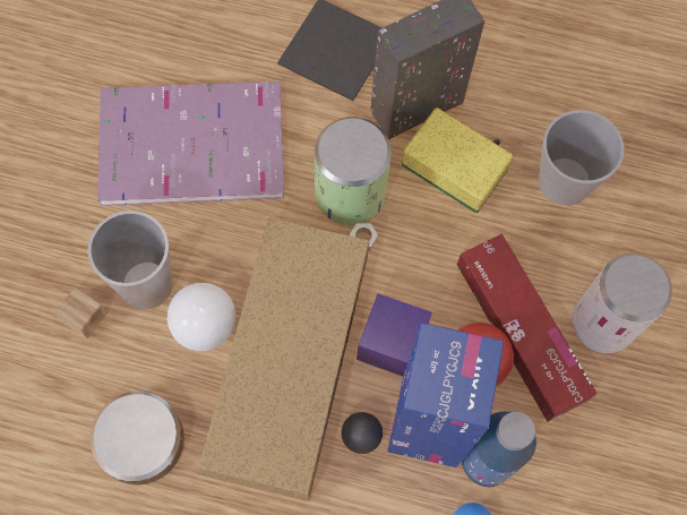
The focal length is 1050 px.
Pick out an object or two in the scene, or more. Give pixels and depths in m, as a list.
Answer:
- box (424,62): 1.008 m
- cube (80,312): 1.028 m

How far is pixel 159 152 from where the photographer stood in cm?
110.8

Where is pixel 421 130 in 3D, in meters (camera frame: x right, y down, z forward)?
(0.081, -0.132, 1.096)

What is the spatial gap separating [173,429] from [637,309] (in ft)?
1.446

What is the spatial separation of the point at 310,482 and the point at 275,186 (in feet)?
1.034

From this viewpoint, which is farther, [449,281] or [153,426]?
[449,281]

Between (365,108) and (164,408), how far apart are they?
15.37 inches

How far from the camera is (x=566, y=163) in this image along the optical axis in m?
1.124

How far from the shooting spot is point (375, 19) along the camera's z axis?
3.882 ft

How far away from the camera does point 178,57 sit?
116.3 centimetres

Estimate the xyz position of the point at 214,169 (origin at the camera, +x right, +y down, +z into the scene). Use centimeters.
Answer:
(-13.5, -9.2, 110.3)

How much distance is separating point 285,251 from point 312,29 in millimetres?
287

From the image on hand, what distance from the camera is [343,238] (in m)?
1.035

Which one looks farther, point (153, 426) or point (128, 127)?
point (128, 127)

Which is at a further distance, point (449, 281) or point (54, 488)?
point (449, 281)

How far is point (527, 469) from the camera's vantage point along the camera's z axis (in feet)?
3.343

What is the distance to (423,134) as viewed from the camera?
1.095 m

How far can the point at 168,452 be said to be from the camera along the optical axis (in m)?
0.983
